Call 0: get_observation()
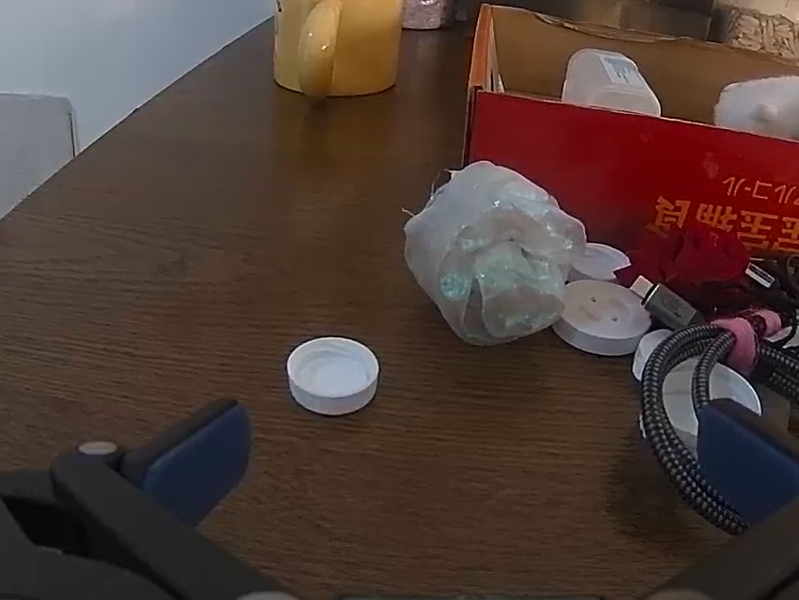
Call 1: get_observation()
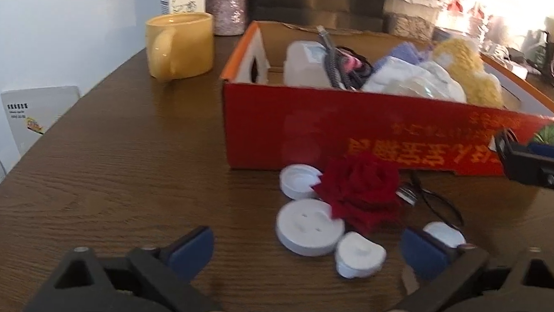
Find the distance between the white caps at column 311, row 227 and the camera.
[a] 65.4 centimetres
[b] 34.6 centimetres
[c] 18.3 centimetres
[c]
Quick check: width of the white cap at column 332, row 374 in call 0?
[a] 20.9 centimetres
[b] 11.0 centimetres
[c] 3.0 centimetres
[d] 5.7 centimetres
[c]
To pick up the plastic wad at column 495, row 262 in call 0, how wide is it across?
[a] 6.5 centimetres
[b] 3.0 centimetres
[a]
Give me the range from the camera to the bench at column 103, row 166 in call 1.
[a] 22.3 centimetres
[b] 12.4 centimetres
[a]
